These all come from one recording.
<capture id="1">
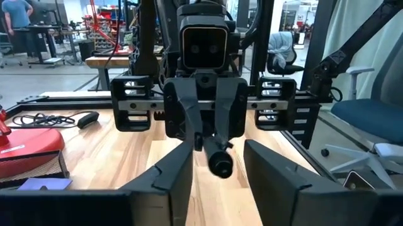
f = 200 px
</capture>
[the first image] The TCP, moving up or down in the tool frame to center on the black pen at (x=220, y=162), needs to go 0.4 cm down.
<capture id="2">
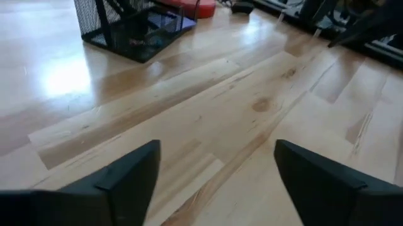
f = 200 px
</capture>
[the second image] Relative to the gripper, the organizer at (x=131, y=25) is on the left.
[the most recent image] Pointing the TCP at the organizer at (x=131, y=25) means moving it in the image up.
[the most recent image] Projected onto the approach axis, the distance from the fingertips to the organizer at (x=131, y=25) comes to 24.3 cm.
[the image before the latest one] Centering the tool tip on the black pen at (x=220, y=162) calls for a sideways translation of 0.1 cm left.
